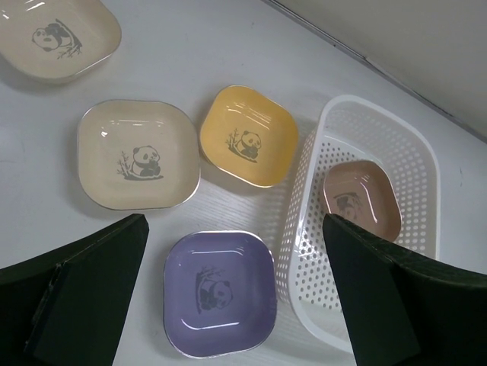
To move the white perforated plastic bin seen at (355,130) toward the middle of the image, do I slide it right or left?
A: left
B: right
Answer:
A
Could the gripper sweep through the whole right half of the photo and hit the part of the white perforated plastic bin seen at (355,130)?
A: no
B: yes
Answer:
B
